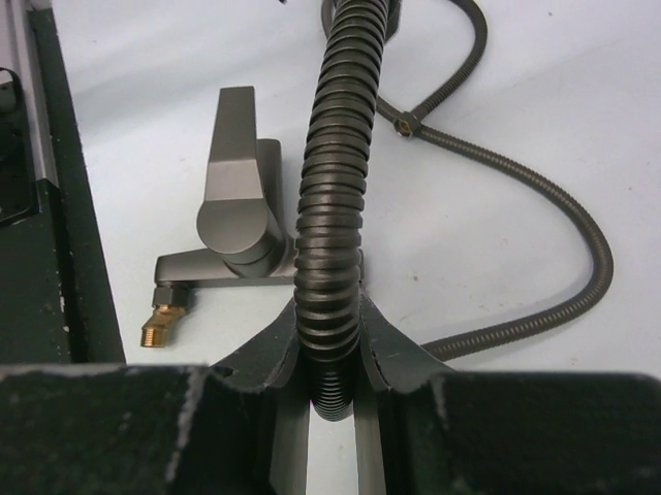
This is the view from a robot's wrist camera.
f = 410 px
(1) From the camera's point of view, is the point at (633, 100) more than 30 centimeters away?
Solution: yes
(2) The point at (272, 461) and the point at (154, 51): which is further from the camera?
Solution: the point at (154, 51)
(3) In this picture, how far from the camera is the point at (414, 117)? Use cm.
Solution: approximately 38.3 centimeters
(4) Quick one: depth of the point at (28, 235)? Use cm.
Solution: approximately 38.4 centimeters
